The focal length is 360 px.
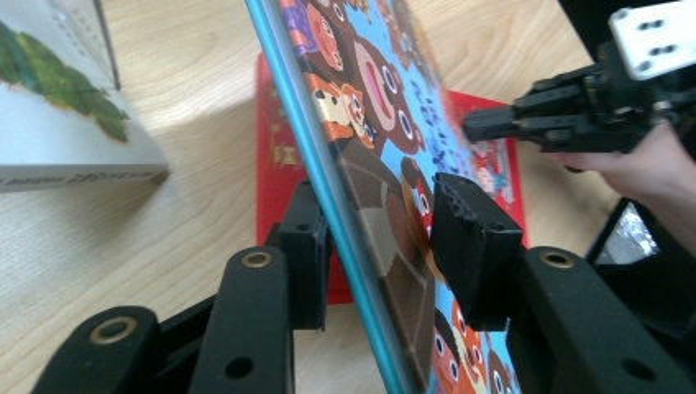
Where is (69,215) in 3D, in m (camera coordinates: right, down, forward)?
(-0.150, 0.010, 0.190)

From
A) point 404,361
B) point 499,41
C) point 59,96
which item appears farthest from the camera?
point 499,41

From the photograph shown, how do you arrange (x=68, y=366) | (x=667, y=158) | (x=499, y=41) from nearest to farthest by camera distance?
(x=68, y=366) → (x=667, y=158) → (x=499, y=41)

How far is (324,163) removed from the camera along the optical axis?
83mm

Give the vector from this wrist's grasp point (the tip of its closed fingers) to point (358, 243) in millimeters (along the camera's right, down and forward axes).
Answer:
(-7, 9, -31)

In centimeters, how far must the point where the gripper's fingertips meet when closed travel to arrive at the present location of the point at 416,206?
1.6

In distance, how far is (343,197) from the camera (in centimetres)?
8.2

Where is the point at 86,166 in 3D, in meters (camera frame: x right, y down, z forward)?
(-0.100, -0.012, 0.135)

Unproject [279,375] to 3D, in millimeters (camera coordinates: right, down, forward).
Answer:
(-9, 23, 47)

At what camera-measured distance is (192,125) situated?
22.7 cm

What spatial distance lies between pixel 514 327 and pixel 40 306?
0.715 ft

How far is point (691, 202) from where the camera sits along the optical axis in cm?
28.6

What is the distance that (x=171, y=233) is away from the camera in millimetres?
210

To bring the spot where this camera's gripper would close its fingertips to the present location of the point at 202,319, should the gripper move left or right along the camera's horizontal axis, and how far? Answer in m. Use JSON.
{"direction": "left", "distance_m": 0.039}

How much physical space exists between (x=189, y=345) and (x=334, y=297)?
176mm

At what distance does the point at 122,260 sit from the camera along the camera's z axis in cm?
19.7

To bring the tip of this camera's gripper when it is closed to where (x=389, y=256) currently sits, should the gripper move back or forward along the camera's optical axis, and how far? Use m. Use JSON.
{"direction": "back", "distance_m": 0.027}

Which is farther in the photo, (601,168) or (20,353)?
(601,168)

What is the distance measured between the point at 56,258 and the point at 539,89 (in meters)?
0.356

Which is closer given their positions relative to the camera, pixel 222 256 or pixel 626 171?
pixel 222 256

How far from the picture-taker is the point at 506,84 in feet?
1.235

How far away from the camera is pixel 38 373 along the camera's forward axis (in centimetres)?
17.4

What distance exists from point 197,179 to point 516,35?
378 mm

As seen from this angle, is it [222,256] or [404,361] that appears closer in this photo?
[404,361]

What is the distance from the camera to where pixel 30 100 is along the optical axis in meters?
0.127

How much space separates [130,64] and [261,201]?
116 mm

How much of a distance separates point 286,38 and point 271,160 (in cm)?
15.4
